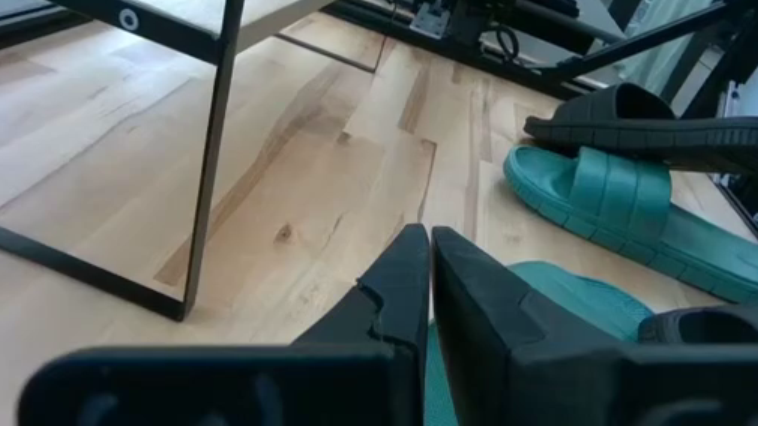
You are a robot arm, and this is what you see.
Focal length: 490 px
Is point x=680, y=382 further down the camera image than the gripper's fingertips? Yes.
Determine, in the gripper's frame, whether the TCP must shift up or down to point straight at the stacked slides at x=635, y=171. Move the gripper down.
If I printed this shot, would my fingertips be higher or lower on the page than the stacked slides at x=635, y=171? In the shot, the fingertips appear lower than the stacked slides at x=635, y=171.
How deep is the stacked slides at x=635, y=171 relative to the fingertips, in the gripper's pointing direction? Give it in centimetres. About 31 cm.
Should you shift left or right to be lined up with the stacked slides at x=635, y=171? I'd say right.
